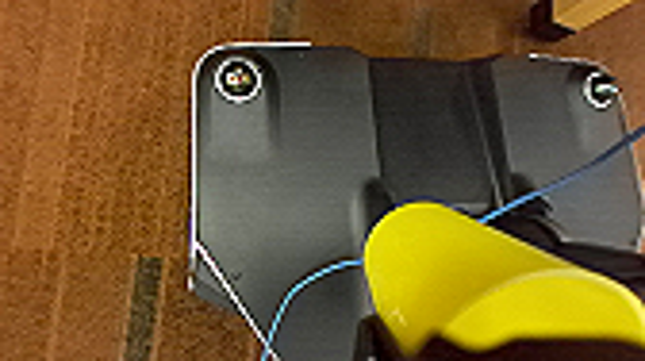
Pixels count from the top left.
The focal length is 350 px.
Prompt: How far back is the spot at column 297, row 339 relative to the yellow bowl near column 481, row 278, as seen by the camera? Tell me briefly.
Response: The gap is 29.6 centimetres.

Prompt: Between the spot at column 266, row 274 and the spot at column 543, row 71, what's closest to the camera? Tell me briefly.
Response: The spot at column 266, row 274 is closest.

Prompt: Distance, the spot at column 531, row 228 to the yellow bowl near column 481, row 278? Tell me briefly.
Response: The distance is about 36.7 centimetres.

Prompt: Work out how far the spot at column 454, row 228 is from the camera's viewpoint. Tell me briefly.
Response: Close to 14.7 centimetres.

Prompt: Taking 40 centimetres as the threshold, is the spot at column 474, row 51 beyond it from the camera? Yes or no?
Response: Yes

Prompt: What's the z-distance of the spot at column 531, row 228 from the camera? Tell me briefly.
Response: 41.1 centimetres from the camera.

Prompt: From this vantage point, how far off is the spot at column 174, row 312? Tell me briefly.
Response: I'd estimate 66.0 centimetres.

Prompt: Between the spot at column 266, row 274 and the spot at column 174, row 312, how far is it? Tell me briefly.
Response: Somewhere around 36.4 centimetres.

